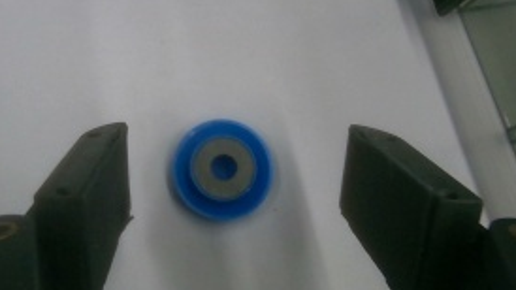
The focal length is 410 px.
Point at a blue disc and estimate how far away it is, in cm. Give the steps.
Pixel: (221, 174)
Edges: (172, 170), (272, 170)
Span in the image = 272 − 172 = 100 px
Real span ≈ 2.9 cm
Distance from the camera = focal length × real span / span in the image = 410 × 2.9 / 100 = 11.9 cm
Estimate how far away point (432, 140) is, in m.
0.13
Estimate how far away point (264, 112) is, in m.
0.13
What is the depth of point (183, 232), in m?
0.12
